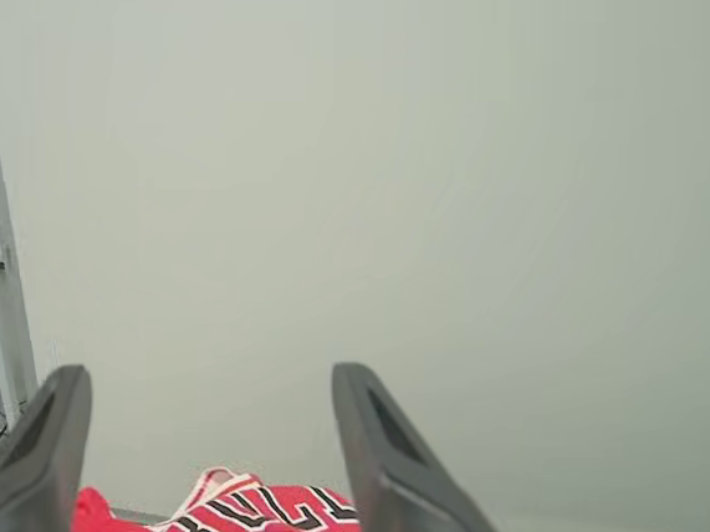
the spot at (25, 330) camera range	0.891m
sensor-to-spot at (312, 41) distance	0.737m
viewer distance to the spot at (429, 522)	0.075m
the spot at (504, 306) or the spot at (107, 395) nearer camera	the spot at (504, 306)
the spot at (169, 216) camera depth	0.808m
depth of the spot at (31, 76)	0.804m
